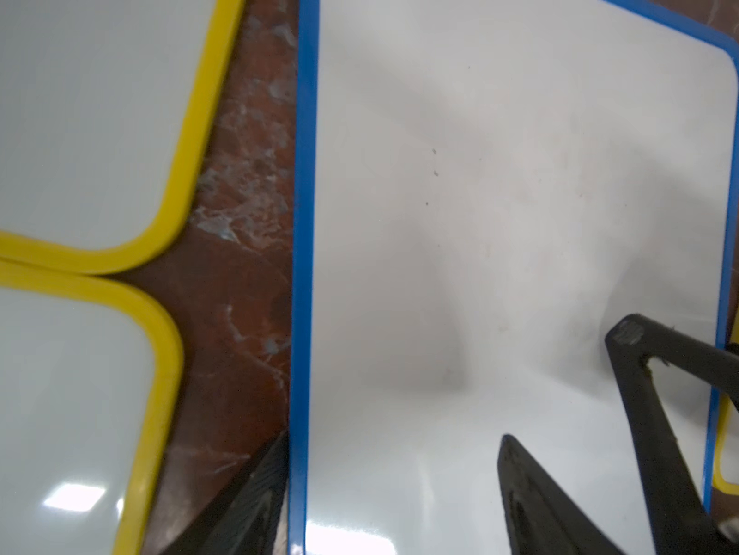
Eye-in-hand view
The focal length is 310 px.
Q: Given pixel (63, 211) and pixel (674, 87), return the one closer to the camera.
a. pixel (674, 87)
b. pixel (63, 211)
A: b.
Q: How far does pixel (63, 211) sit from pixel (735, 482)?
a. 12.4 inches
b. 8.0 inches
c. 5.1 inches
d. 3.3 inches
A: a.
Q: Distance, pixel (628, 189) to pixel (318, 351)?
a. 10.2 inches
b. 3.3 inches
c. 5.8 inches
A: c.
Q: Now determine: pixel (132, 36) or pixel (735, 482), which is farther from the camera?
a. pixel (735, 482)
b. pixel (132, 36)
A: a.
